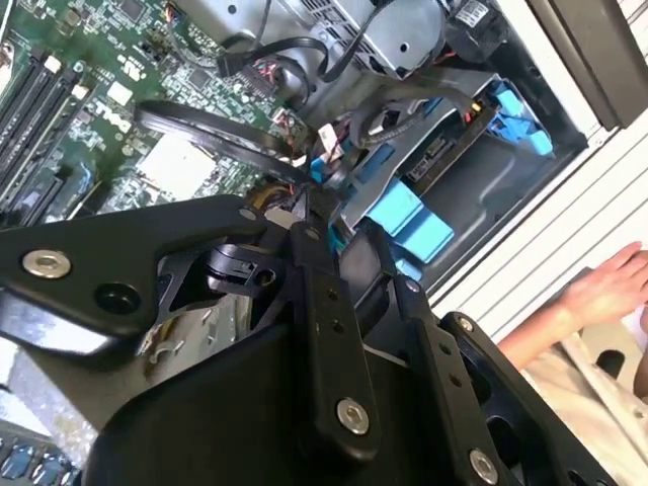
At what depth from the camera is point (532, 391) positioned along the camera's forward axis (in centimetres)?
9.7

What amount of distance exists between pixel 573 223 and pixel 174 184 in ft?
1.410

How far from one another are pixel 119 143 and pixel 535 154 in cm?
29.3

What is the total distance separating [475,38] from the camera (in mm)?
208

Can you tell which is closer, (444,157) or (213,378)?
(213,378)

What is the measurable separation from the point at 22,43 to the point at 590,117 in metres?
0.351

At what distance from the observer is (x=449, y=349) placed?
9.2cm

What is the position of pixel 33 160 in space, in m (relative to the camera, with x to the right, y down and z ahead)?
(-0.207, -0.059, 0.284)

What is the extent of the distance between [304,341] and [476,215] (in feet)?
0.695

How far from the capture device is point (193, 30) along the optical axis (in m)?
0.283

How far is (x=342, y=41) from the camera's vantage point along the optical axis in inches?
11.27

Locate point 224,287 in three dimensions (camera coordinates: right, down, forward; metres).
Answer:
(-0.025, 0.011, 0.101)

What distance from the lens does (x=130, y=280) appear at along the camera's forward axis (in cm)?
7.0

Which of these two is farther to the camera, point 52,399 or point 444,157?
point 444,157

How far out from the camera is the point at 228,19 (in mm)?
294

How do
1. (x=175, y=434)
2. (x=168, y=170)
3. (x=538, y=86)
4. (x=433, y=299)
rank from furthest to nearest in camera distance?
(x=168, y=170)
(x=433, y=299)
(x=538, y=86)
(x=175, y=434)

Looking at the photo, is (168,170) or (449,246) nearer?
(449,246)

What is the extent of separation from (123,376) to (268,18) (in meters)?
0.301

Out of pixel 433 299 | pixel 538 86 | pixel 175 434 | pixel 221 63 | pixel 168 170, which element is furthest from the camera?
pixel 168 170

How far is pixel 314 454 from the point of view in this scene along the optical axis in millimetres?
60

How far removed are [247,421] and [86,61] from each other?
0.998 ft

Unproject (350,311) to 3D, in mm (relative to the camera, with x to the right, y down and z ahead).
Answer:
(6, 15, 90)

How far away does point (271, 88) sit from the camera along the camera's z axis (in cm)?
30.6
